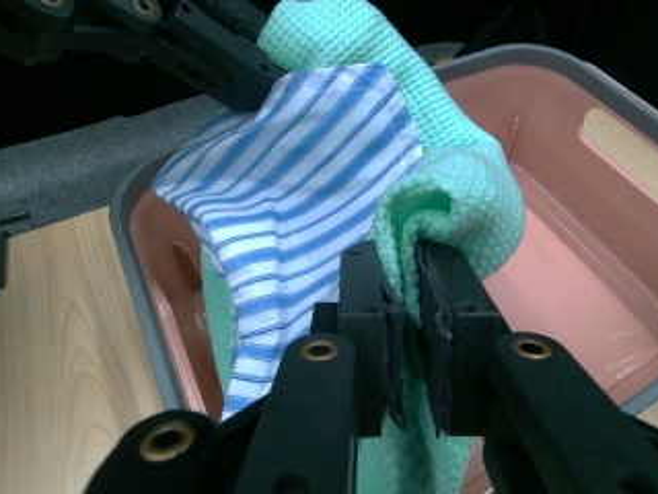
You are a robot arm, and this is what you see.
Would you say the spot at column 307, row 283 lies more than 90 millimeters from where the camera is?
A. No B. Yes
B.
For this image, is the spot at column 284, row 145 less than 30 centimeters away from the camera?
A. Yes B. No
A.
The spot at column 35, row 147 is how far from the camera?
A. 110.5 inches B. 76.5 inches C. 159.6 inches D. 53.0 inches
D.
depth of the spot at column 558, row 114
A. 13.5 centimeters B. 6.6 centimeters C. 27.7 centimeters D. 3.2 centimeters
C.
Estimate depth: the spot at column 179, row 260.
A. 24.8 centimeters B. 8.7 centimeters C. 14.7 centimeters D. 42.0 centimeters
A.
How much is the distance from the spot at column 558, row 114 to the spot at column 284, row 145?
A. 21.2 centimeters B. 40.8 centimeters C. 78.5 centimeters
A.
